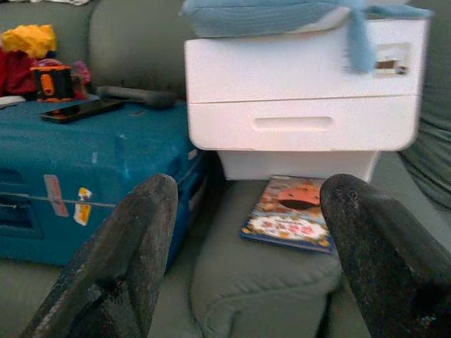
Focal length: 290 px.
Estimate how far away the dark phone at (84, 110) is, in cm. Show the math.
Physical size: about 16.6 cm
Opposite edges: (45, 120), (122, 102)
Size in the image = sqrt((122 - 45)^2 + (120 - 102)^2) = 79 px
Depth = focal length * physical size / size in the image = 290 * 16.6 / 79 = 60.9 cm
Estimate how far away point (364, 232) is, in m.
0.07
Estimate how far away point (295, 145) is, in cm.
49.1
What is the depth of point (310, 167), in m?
0.57
